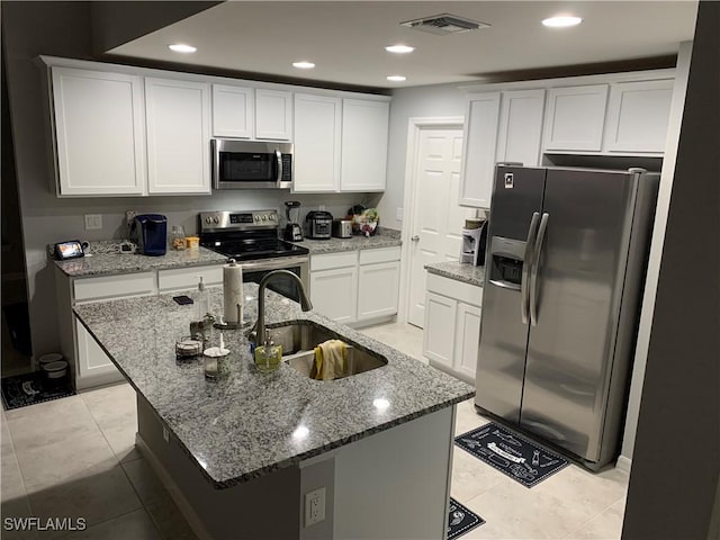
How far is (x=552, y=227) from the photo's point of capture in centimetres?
320

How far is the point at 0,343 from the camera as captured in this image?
4551 mm

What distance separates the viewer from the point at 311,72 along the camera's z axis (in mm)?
4312

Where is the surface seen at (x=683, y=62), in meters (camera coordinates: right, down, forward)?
(1.58, -1.01, 2.73)

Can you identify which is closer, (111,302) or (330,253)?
(111,302)

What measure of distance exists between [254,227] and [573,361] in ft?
9.95

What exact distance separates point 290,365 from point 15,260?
4.71 m

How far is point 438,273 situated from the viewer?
425 centimetres

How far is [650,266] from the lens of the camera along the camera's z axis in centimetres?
294

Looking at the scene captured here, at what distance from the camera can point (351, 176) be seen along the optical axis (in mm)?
5406

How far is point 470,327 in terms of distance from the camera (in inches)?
161

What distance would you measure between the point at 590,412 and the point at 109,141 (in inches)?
143

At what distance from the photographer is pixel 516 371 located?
3.54 metres

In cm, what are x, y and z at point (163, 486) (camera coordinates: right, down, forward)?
(-103, 114, 293)

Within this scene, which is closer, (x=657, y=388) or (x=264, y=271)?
(x=657, y=388)

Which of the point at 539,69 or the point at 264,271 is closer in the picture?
the point at 539,69

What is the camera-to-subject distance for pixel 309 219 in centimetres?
539

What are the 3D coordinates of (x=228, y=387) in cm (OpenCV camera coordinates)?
(-48, 43, 204)

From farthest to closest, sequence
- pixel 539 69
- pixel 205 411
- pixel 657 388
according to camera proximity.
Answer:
1. pixel 539 69
2. pixel 205 411
3. pixel 657 388

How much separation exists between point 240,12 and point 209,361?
57.3 inches

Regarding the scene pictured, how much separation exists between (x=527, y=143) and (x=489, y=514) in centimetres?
240

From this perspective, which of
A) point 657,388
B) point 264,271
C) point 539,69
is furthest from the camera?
point 264,271

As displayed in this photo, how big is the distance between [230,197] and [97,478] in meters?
2.66
